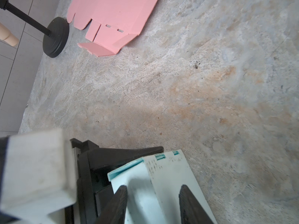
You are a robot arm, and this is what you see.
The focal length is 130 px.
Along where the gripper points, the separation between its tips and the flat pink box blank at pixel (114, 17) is 0.289 meters.
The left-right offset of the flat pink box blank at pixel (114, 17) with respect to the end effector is 0.078 meters left.
